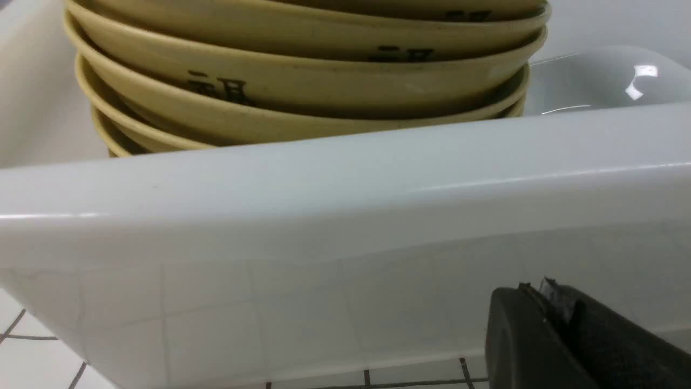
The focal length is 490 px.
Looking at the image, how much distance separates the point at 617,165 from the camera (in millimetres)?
124

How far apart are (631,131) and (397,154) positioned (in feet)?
0.211

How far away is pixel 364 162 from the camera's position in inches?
5.05

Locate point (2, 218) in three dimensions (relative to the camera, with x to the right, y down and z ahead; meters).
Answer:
(-0.086, 0.004, 0.122)

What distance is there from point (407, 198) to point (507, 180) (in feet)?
0.084

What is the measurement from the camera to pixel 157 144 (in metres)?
0.183

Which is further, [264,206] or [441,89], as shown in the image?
[441,89]

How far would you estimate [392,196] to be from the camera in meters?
0.121

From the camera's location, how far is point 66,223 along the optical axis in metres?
0.122

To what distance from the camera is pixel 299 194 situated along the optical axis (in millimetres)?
122

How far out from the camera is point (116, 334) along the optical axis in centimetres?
19.1

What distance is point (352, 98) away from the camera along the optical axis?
16.7cm

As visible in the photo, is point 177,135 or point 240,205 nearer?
point 240,205

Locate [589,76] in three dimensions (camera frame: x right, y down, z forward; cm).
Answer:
(17.7, -9.1, 35.9)

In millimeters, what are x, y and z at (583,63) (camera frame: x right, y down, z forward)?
(175, -101, 363)

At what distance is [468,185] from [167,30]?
0.112 m

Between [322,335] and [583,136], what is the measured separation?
5.03 inches

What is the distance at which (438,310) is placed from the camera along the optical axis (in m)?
0.197

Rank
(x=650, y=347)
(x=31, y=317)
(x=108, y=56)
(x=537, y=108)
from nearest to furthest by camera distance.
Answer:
(x=650, y=347), (x=108, y=56), (x=31, y=317), (x=537, y=108)

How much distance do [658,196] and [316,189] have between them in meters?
0.089

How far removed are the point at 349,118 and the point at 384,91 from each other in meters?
0.016

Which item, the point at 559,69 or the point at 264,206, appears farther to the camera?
the point at 559,69

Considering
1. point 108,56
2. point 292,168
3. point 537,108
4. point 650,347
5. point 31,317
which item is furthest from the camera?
point 537,108
